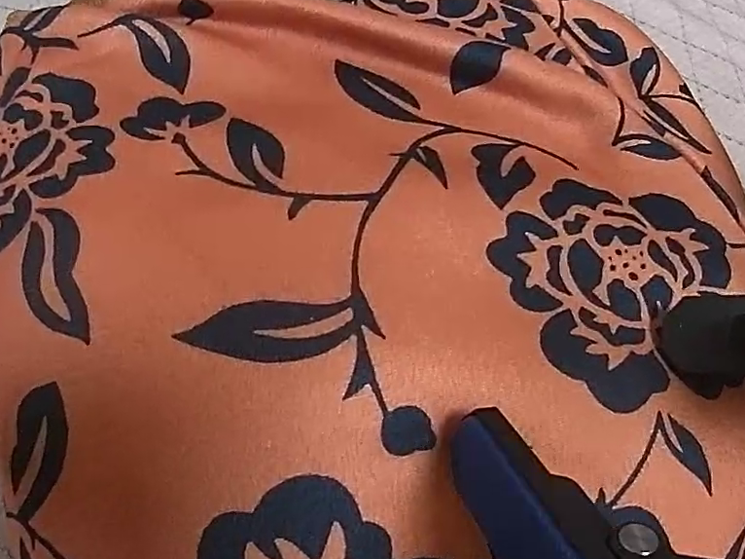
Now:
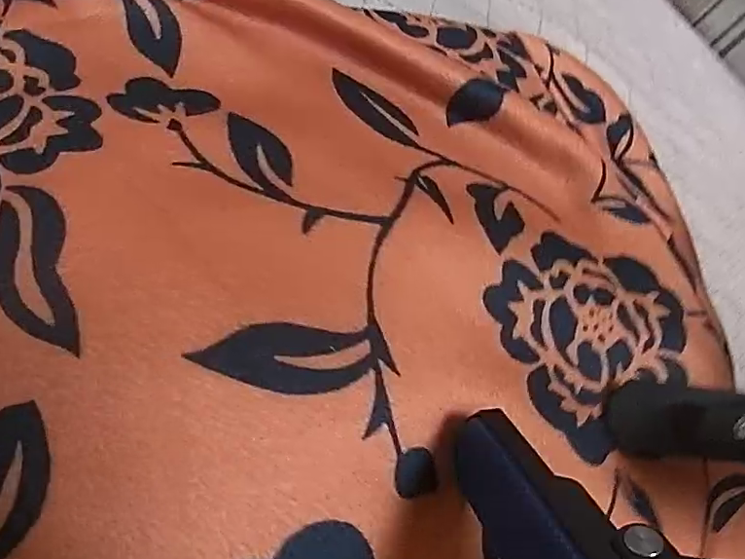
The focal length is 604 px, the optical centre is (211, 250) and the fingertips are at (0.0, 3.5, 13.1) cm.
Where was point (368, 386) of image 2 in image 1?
[348, 350]
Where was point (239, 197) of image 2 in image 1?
[233, 194]
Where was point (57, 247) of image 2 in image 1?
[74, 256]
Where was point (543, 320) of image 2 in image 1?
[561, 266]
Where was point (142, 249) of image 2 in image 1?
[139, 245]
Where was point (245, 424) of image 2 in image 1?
[228, 390]
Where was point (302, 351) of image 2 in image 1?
[284, 323]
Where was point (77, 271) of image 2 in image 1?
[89, 273]
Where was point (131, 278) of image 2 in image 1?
[133, 274]
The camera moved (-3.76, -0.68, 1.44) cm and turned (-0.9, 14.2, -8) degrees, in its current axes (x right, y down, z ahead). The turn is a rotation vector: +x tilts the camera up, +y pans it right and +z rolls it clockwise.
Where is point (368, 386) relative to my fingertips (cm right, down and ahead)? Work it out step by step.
Same point in image 1: (348, 350)
Lens distortion: small
With the camera's turn undone = (348, 350) rotated by (0.9, -14.2, 8) degrees = (182, 346)
Shift in x = 182 - 368 = -186 px
Pixels from centre = 182 - 211 = -29 px
Depth = (focal length × move right - pixels from centre × move ahead) / shift = (604 × (-3.76) - (-29) × 1.44) / (-186) = (-2271.04 - (-41.76)) / (-186) = -2229.28 / (-186) = 12.0 cm
Right of the camera = (x - centre x) × depth / focal length = (368 - 211) × 12.0 / 604 = 3.1 cm
Down from the camera = (y - centre y) × depth / focal length = (386 - 250) × 12.0 / 604 = 2.7 cm
Offset = (right, down, depth) - fingertips = (3.1, 2.7, 12.0) - (0.0, 3.5, 13.1) = (3.1, -0.8, -1.1) cm
If I closed now, would that point be between the fingertips? maybe
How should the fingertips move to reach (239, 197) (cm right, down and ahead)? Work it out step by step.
Same point in image 1: (233, 194)
Lens distortion: small
With the camera's turn undone = (233, 194) rotated by (0.9, -14.2, 8) degrees = (90, 176)
Shift in x = 90 - 239 = -149 px
Pixels from centre = 90 - 211 = -121 px
Depth = (focal length × move right - pixels from centre × move ahead) / shift = (604 × (-3.76) - (-121) × 1.44) / (-149) = (-2271.04 - (-174.24)) / (-149) = -2096.8 / (-149) = 14.1 cm
Right of the camera = (x - centre x) × depth / focal length = (239 - 211) × 14.1 / 604 = 0.7 cm
Down from the camera = (y - centre y) × depth / focal length = (197 - 250) × 14.1 / 604 = -1.2 cm
Offset = (right, down, depth) - fingertips = (0.7, -1.2, 14.1) - (0.0, 3.5, 13.1) = (0.7, -4.7, 1.0) cm
If I closed now, would that point be between the fingertips? no
